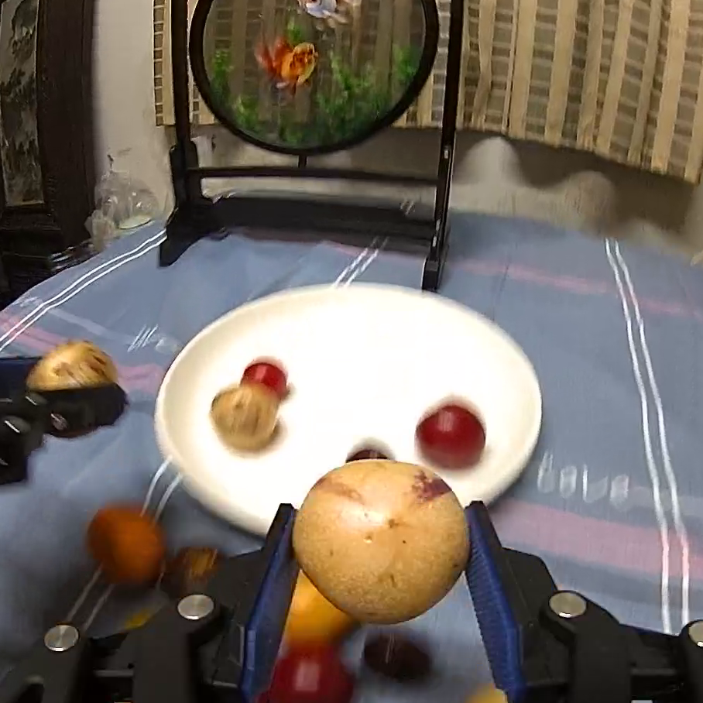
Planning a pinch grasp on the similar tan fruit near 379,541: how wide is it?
3.7 centimeters
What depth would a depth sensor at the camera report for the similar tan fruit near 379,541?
9.4 centimeters
